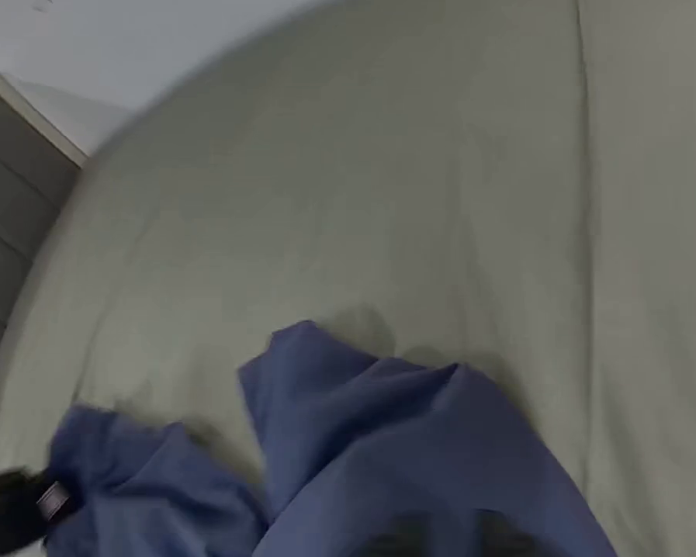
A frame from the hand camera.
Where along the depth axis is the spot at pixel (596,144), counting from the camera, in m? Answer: Approx. 0.234 m.
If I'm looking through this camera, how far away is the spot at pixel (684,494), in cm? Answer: Approx. 12.2 cm.
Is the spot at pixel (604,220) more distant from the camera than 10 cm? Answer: Yes.
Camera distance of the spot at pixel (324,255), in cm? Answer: Approx. 30.1 cm.
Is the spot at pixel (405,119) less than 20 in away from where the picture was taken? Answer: Yes.
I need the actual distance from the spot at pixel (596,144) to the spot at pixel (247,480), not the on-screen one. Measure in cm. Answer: Approx. 29.3 cm.
